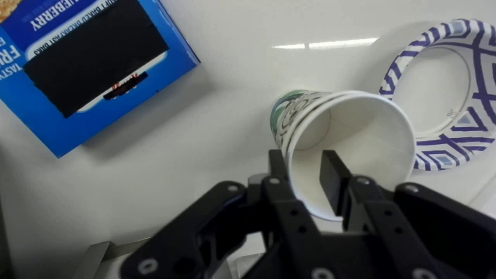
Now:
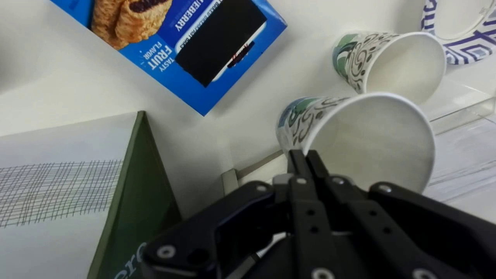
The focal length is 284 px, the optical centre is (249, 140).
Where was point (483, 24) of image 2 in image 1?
[451, 128]
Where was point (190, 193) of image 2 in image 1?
[40, 264]
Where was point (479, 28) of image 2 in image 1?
[446, 132]
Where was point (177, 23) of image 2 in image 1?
[34, 19]
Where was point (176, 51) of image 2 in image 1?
[27, 57]
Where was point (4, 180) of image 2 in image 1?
out of view
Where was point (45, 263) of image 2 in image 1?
out of view
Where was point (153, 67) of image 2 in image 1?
out of view
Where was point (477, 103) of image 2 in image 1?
hidden
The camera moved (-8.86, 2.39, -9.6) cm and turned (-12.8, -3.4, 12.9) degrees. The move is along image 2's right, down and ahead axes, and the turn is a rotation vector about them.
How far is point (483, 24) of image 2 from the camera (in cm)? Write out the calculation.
In image 1: (451, 128)
Lens distortion: small
Corrected for the turn = (451, 128) rotated by (12.8, 3.4, -12.9) degrees = (474, 9)
Disparity in y = 9 - 24 = -15 px
Pixels from centre = 9 - 140 = -131 px
Depth = (focal length * move down - pixels from centre * move ahead) / disparity = (284 * 2.39 - (-131) * (-9.6)) / (-15) = (678.76 - 1257.6) / (-15) = -578.84 / (-15) = 38.6 cm
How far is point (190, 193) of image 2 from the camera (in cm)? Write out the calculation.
In image 1: (40, 264)
Lens distortion: small
Corrected for the turn = (40, 264) rotated by (12.8, 3.4, -12.9) degrees = (102, 227)
Disparity in x = 102 - 190 = -88 px
Pixels from centre = 102 - 249 = -147 px
Depth = (focal length * move right - pixels from centre * move ahead) / disparity = (284 * (-8.86) - (-147) * (-9.6)) / (-88) = (-2516.24 - 1411.2) / (-88) = -3927.44 / (-88) = 44.6 cm
